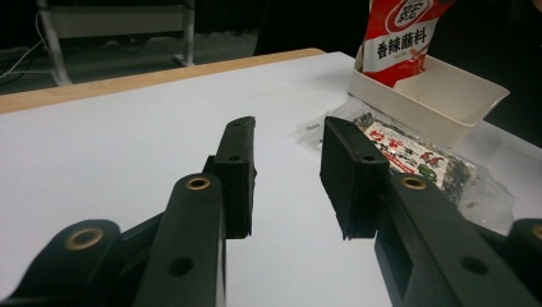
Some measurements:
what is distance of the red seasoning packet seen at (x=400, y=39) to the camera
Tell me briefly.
Close to 48.5 centimeters.
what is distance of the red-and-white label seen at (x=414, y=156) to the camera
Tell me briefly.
Close to 38.9 centimeters.
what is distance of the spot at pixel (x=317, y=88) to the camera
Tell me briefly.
Close to 53.7 centimeters.
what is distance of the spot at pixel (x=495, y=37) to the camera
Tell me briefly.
Close to 55.6 centimeters.
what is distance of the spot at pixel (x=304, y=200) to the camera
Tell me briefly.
Close to 30.2 centimeters.
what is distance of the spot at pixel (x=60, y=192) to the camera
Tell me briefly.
Close to 24.7 centimeters.
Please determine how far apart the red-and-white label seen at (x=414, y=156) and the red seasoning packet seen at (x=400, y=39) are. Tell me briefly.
roughly 22.9 centimeters
